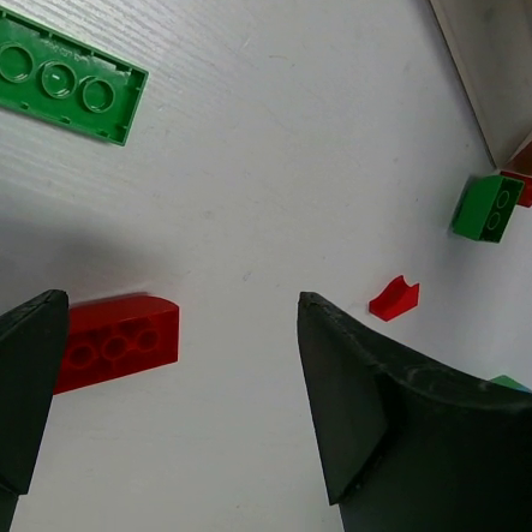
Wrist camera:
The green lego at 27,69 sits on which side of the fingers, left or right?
The green lego at 27,69? left.
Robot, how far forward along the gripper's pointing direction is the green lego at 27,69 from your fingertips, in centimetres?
About 7.8 cm, forward only.
